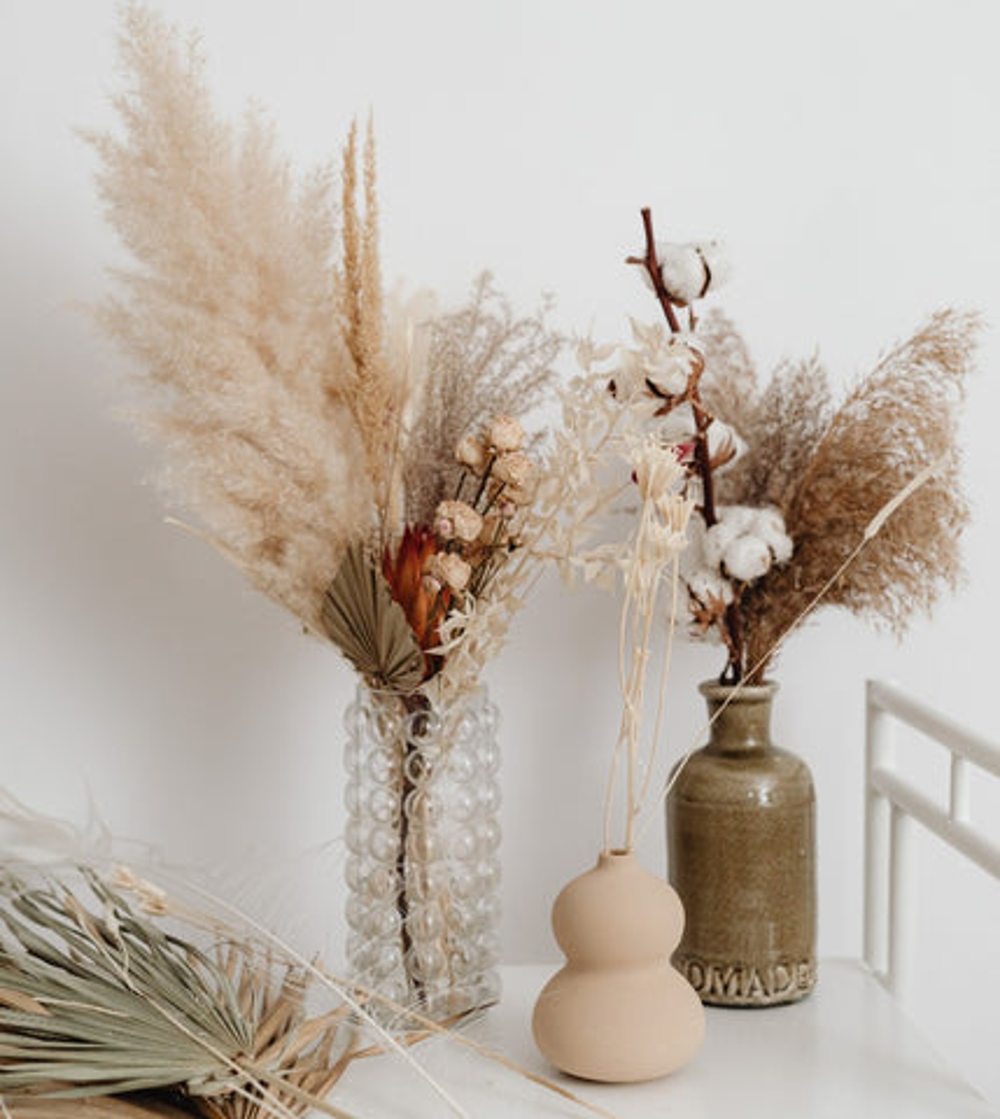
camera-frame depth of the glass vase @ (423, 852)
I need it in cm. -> Somewhere near 148.4 cm.
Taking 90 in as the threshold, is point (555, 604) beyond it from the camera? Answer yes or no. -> no
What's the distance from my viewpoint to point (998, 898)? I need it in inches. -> About 68.7 in.
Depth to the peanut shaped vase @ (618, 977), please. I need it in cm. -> Maybe 140.8 cm.
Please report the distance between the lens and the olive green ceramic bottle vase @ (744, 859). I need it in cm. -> About 152.6 cm from the camera.
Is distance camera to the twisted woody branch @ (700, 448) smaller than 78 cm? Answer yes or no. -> no
